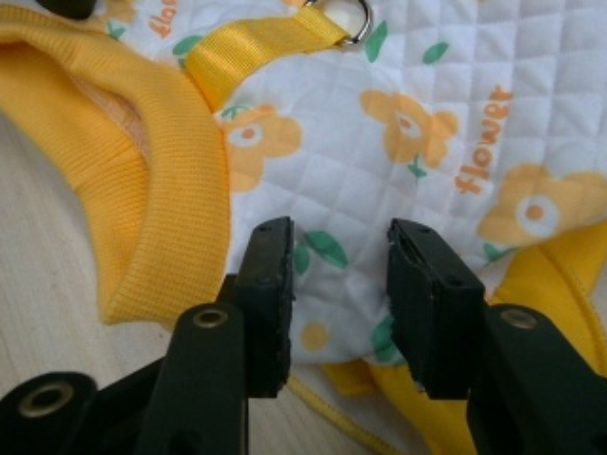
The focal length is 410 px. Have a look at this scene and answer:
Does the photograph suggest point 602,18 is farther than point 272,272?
Yes

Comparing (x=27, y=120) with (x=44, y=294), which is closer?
(x=27, y=120)

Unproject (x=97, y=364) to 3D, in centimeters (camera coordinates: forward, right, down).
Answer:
(12.1, -6.1, 4.1)

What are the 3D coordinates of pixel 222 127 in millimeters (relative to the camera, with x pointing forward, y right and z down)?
(99, -19, -24)

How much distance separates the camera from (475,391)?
0.070 meters

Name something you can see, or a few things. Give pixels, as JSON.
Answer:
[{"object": "collar", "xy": [150, 171]}]

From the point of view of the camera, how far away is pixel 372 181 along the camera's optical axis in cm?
9.3

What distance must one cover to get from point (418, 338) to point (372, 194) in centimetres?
3.3

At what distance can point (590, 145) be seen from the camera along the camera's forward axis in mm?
111

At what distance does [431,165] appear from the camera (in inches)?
4.06

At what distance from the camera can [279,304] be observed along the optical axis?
7.1 cm

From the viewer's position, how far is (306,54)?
0.341ft

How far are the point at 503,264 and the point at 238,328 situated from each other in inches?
2.92

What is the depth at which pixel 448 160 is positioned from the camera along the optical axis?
0.103m

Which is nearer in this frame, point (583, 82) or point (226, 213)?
point (226, 213)

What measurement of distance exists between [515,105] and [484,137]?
1.0 centimetres

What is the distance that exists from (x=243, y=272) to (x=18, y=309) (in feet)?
0.320

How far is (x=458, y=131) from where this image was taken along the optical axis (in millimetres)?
103
